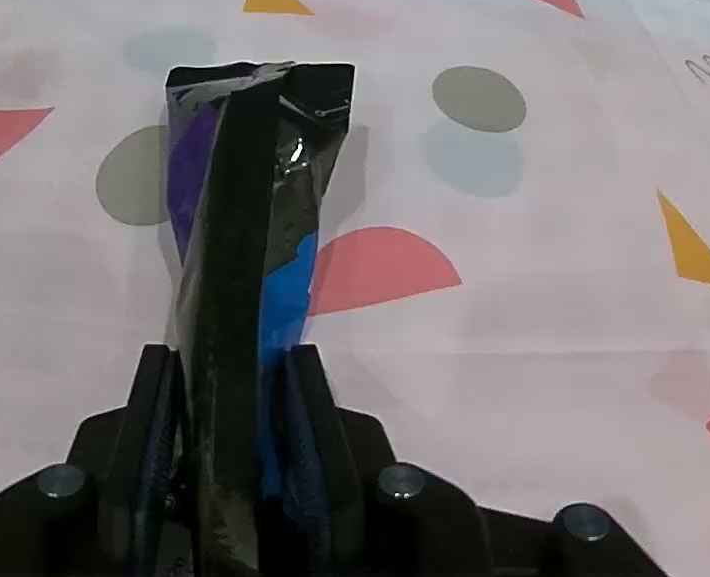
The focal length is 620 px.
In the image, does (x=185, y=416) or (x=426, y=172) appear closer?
(x=185, y=416)

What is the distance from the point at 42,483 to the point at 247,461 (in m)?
0.031

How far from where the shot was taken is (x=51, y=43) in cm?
18.2

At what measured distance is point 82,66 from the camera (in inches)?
6.96

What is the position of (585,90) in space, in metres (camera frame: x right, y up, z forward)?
(0.083, 0.065, 0.196)

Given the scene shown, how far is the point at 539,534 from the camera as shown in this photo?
0.267 ft

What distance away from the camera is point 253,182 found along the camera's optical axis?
115 millimetres

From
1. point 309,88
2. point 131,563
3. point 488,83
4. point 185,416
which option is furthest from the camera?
point 488,83

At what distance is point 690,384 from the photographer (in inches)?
5.49

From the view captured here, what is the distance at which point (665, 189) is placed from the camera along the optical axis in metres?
0.175

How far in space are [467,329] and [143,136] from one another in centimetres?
10.2

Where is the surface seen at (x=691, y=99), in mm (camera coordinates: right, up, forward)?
(134, 65, 204)

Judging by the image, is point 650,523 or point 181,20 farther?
point 181,20

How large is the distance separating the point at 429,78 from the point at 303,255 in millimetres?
92

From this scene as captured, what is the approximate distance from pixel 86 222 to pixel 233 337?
6.9 cm

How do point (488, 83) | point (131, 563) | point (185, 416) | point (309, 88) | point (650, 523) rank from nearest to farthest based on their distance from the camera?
point (131, 563), point (185, 416), point (650, 523), point (309, 88), point (488, 83)

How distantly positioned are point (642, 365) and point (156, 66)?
0.167 meters

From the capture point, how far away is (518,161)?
173 millimetres

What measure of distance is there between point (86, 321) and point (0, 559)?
0.078 metres

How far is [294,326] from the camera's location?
125 millimetres

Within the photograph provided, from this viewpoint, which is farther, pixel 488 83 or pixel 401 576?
pixel 488 83

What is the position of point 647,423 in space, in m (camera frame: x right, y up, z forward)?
(0.071, -0.034, 0.133)

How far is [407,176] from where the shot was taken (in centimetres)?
16.5
